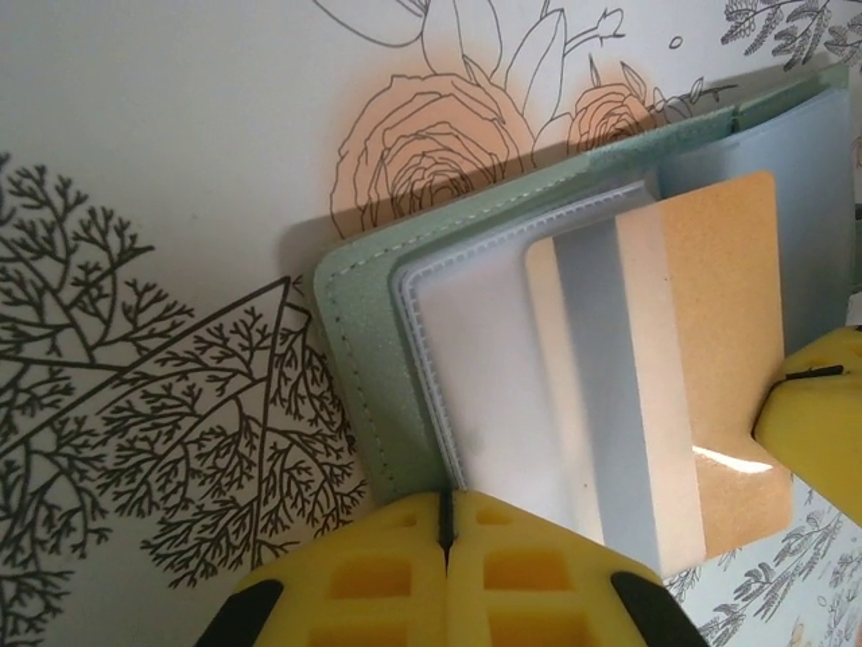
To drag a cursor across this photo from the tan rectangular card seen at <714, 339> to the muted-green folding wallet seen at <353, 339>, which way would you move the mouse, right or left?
Left
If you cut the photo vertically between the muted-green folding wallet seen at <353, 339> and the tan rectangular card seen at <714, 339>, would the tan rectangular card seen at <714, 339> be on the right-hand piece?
Yes
